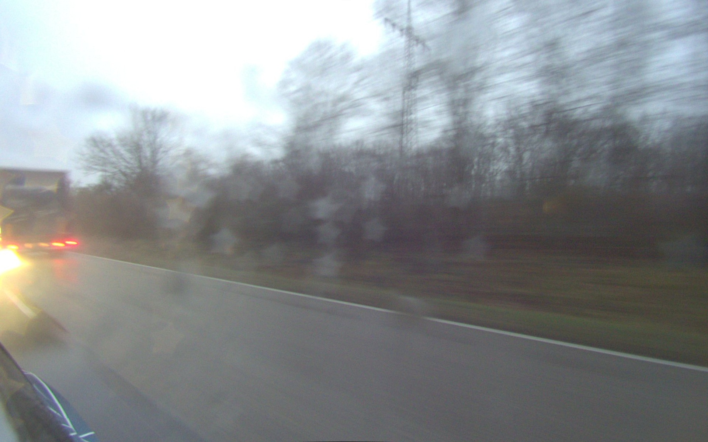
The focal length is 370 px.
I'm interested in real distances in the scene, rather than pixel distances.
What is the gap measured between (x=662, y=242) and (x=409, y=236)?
5873mm

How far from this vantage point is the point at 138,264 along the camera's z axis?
1430 cm

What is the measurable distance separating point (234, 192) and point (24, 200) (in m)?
8.45

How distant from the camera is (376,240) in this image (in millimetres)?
11783

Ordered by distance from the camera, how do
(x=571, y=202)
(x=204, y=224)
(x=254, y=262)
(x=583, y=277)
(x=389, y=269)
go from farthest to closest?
(x=204, y=224)
(x=254, y=262)
(x=389, y=269)
(x=571, y=202)
(x=583, y=277)

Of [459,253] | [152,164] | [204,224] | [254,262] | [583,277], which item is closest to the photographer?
[583,277]

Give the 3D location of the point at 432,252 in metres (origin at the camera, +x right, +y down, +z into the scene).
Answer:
(2.27, 0.86, 9.90)

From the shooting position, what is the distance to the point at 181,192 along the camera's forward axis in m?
21.2

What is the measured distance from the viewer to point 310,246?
532 inches

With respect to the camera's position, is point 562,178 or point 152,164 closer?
point 562,178

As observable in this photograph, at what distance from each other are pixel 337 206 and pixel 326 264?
4.05 m

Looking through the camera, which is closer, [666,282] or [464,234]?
[666,282]

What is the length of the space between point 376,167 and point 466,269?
206 inches

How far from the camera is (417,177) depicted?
423 inches

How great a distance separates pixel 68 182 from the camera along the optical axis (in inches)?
632

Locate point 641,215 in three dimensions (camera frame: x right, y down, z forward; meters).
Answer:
(5.87, -0.08, 7.37)

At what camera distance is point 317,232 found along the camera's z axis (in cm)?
1380

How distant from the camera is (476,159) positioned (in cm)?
951

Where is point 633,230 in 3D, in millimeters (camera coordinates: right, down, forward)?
(5889, 223, 7605)

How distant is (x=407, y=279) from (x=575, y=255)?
12.1 ft

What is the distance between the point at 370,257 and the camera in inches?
434

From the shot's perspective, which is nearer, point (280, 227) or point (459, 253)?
point (459, 253)

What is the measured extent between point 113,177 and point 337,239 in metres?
28.0
